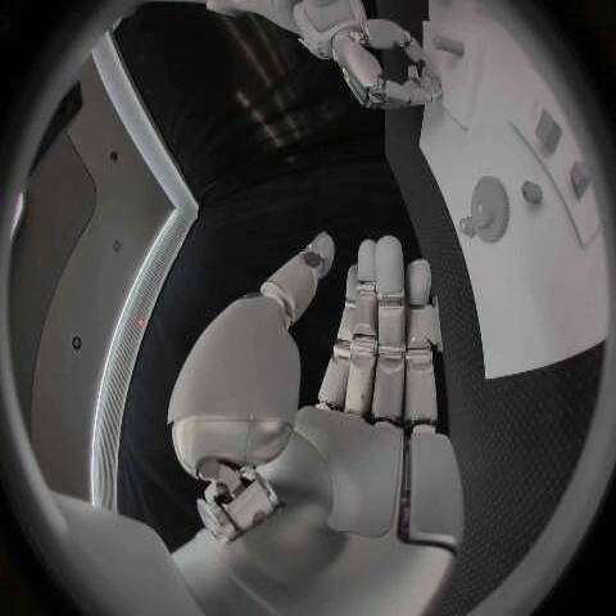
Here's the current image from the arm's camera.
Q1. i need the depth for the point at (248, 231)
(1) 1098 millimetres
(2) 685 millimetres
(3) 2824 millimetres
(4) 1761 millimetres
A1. (1)

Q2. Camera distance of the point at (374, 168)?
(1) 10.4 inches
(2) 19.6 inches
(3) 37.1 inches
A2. (3)

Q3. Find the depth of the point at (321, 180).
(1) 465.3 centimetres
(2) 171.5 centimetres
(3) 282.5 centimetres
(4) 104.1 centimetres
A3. (4)

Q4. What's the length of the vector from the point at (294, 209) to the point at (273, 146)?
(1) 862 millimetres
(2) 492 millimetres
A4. (2)

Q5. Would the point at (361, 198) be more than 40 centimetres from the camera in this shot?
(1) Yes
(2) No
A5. (1)

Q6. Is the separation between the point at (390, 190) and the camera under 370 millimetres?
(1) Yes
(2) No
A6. (2)

